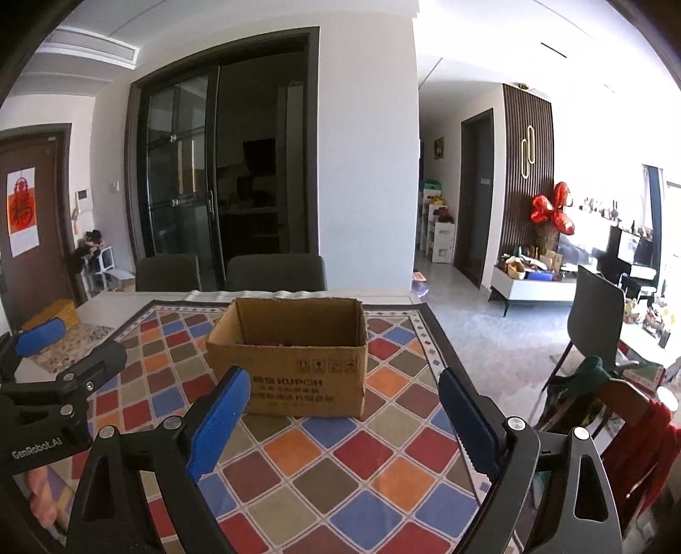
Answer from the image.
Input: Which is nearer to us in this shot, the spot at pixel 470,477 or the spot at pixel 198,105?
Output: The spot at pixel 470,477 is nearer.
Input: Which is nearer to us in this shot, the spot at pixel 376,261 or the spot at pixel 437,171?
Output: The spot at pixel 376,261 is nearer.
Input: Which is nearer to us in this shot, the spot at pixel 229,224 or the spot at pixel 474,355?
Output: The spot at pixel 474,355 is nearer.
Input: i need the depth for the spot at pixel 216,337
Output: The depth is 0.37m.
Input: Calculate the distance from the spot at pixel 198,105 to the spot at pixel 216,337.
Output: It comes to 1.88m.
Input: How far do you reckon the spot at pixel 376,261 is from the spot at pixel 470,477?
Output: About 1.44m, straight-line.
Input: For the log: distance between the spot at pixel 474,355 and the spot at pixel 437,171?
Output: The distance is about 3.35m.
